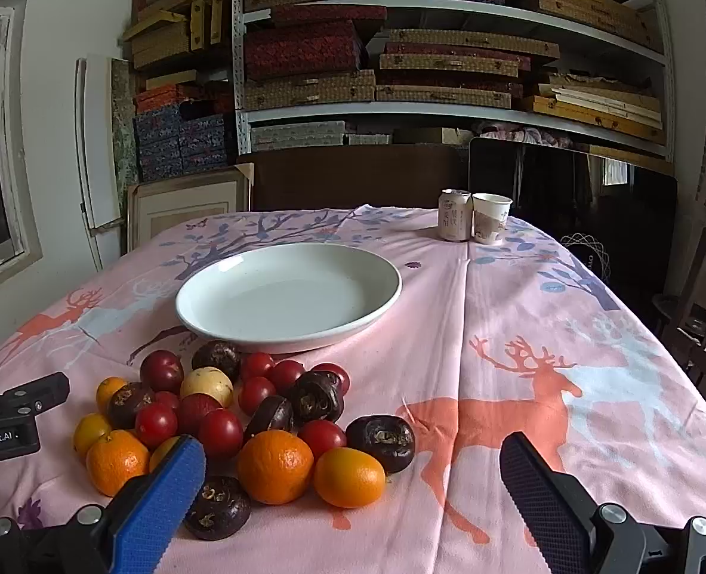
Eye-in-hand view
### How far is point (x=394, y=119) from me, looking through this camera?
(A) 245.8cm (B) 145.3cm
(B) 145.3cm

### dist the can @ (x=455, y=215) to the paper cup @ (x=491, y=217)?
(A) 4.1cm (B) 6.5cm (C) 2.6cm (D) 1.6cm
(B) 6.5cm

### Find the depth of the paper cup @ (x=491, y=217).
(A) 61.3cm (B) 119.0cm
(A) 61.3cm

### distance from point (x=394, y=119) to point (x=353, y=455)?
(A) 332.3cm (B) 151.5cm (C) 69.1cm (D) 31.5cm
(B) 151.5cm

